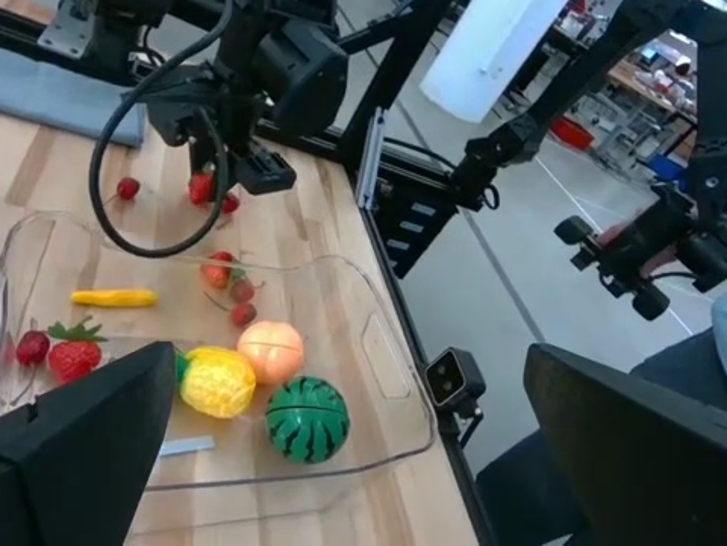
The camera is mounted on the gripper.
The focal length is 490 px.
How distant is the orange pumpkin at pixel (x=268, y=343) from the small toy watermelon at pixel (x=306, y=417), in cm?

6.9 cm.

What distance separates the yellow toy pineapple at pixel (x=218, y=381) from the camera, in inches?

13.7 in.

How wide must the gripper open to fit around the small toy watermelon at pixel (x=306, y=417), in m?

0.060 m.

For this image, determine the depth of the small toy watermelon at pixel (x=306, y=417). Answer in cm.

34.2 cm.

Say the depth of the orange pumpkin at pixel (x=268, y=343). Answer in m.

0.384 m.

